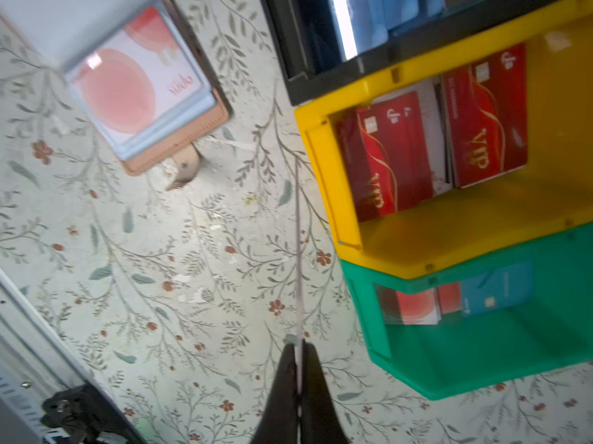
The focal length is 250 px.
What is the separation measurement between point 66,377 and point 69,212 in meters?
0.22

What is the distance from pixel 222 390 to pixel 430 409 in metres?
0.28

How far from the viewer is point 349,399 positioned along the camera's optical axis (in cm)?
32.5

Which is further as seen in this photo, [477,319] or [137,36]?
[477,319]

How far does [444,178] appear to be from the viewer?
0.21 meters

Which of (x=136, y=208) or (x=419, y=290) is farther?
(x=136, y=208)

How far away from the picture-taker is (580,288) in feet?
0.61

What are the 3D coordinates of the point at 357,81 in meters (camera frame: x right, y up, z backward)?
(0.033, 0.070, -0.131)

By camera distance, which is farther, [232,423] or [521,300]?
[232,423]

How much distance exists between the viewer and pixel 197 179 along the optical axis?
227mm

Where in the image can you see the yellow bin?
(497,230)

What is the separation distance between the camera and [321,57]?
17.5cm

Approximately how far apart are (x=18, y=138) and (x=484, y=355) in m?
0.44

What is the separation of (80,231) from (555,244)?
0.39 metres

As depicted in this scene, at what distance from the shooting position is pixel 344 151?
0.21m

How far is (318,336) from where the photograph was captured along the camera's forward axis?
28.9 cm

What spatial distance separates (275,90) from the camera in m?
0.20

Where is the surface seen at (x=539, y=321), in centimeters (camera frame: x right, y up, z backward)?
(22.2, -8.5, -22.4)
